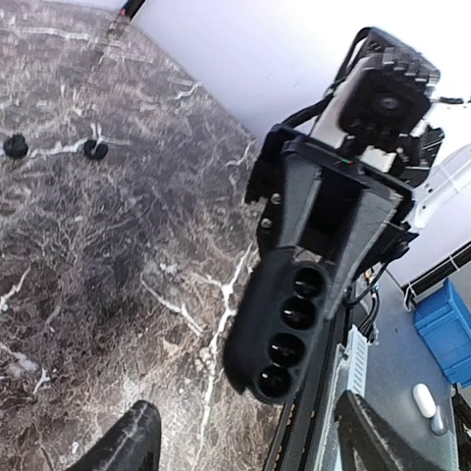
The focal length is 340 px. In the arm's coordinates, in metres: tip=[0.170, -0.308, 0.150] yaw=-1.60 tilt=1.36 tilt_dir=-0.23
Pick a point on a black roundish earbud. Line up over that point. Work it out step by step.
Black roundish earbud: pixel (16, 147)
Going straight down, the gripper lands at: (96, 459)
Offset right in the picture: about -0.153 m
Offset up in the picture: about 0.200 m
Picture right, in the arm's axes = (cos(yaw), sin(yaw)) = (cos(-1.60), sin(-1.60)) = (-0.029, -1.000)
Picture up, in the arm's axes = (-sin(yaw), cos(yaw)) = (1.000, -0.029)
Move = offset right * picture right + offset up * picture up = -0.153 * (-0.029, -1.000) + 0.200 * (1.000, -0.029) = (0.204, 0.147) m
Target = tip + move = (0.170, -0.308) + (0.204, 0.147) = (0.374, -0.161) m
Distance to move = sqrt(0.204^2 + 0.147^2) = 0.251 m
Lined up to begin with (within 0.02 m)? 0.251 >= 0.02, so no
